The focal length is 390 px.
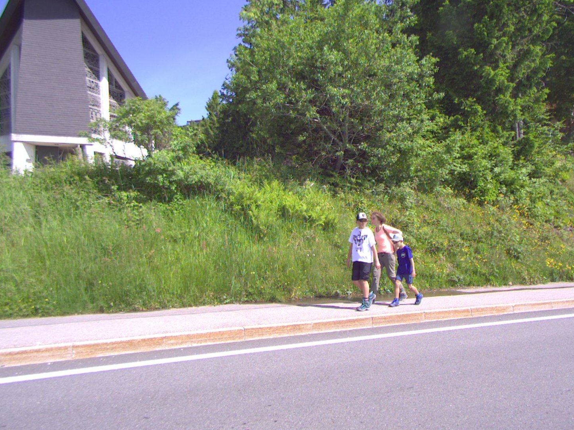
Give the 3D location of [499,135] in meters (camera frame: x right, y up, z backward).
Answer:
(8.54, 3.06, -15.40)

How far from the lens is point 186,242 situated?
27.8 ft

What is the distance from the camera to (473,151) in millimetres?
13937

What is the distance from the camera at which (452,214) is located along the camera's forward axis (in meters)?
12.1

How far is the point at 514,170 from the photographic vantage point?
45.4 feet

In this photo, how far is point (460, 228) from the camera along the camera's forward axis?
11420 millimetres

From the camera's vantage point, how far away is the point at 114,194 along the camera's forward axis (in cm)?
915

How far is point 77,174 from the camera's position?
9728 mm

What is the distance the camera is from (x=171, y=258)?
795cm

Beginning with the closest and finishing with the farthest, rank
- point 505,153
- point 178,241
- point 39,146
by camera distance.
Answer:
point 178,241
point 505,153
point 39,146

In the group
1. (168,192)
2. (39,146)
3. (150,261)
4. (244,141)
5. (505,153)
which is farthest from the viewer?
(244,141)

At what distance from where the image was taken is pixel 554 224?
13.6 metres

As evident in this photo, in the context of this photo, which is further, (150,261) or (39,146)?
(39,146)

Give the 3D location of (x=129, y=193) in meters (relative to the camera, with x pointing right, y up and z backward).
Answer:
(-3.61, 0.47, -9.07)

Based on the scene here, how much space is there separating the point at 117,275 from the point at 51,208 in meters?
2.70

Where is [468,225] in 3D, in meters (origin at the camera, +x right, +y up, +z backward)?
(5.61, -0.30, -11.77)

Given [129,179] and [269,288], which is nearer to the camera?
[269,288]

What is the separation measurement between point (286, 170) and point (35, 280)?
23.2ft

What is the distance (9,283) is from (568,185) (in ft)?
63.6

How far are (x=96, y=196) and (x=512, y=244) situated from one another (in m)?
11.2

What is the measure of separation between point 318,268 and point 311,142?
5389mm

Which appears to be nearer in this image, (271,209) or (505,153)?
(271,209)

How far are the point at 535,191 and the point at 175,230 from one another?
1264 centimetres
